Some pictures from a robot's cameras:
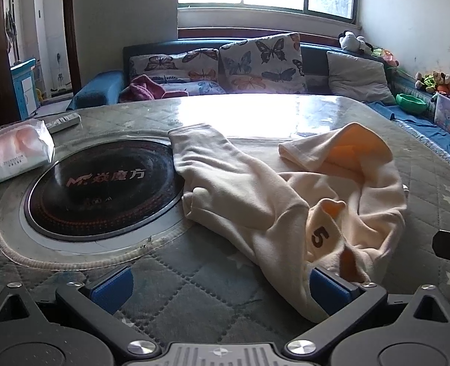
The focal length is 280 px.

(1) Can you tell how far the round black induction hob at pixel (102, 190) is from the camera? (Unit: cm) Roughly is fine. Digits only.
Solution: 32
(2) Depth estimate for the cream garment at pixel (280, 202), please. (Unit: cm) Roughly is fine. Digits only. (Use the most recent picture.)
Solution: 24
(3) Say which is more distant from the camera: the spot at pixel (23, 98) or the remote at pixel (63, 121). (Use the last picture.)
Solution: spot at pixel (23, 98)
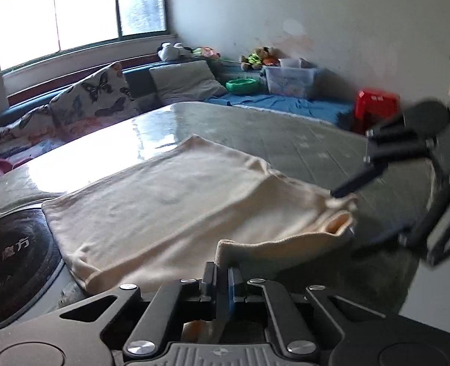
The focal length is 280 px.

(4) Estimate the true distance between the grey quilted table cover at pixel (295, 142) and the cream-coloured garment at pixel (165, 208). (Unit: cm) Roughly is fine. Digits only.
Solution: 27
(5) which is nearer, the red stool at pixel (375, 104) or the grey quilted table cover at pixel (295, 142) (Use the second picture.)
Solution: grey quilted table cover
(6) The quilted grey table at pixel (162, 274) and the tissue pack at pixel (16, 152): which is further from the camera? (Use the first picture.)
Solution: tissue pack
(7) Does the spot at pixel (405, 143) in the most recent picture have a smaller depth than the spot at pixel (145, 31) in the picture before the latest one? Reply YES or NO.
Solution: YES.
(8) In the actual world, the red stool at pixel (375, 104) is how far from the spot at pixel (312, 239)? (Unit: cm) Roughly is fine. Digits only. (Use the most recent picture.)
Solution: 177
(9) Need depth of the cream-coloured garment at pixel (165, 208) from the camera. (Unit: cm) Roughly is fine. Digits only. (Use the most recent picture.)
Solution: 31
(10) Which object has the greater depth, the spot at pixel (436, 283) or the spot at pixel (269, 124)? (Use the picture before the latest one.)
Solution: spot at pixel (269, 124)
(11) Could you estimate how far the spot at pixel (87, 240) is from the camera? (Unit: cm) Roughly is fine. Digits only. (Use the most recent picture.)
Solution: 26
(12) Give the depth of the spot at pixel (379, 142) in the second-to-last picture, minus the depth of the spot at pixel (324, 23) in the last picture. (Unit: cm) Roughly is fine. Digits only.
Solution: -150
